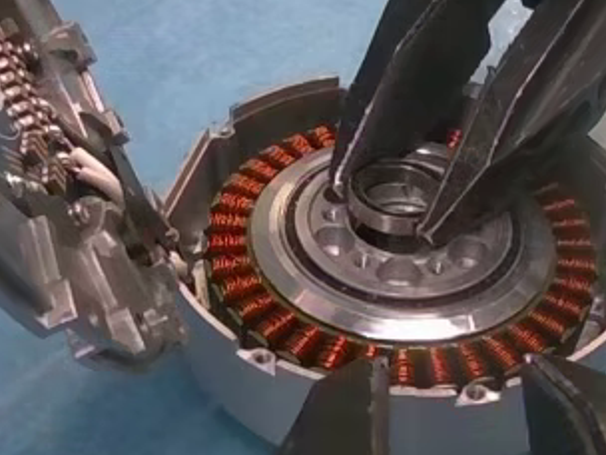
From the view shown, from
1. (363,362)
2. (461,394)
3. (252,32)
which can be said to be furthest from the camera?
(252,32)

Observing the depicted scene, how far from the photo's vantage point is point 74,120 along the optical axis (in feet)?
0.436

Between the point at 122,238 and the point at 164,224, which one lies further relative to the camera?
the point at 164,224

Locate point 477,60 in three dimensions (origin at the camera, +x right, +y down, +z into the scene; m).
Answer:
(0.039, -0.037, 0.175)

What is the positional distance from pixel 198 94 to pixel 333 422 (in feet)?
0.586

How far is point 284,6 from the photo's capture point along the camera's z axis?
0.290 meters

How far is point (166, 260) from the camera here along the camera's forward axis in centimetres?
13.1

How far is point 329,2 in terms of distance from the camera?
0.964ft

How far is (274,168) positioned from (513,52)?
5.4cm

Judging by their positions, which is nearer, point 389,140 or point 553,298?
point 553,298

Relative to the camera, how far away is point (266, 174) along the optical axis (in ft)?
0.548

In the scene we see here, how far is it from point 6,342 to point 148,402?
3.6cm

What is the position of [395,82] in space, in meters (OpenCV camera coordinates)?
(0.019, -0.028, 0.157)

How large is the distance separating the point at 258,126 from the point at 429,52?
3.9 centimetres

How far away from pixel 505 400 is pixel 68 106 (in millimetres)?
85

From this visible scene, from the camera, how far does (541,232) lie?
15.0cm

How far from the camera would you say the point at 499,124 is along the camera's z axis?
0.141m

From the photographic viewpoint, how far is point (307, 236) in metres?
0.149

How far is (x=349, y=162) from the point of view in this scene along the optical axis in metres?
0.155

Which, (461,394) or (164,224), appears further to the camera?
(164,224)

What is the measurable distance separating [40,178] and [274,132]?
72mm

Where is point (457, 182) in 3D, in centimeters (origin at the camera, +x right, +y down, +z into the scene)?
(2.8, -0.8, 14.3)

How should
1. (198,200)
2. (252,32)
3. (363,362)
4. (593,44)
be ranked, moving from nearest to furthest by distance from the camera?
(363,362) → (593,44) → (198,200) → (252,32)
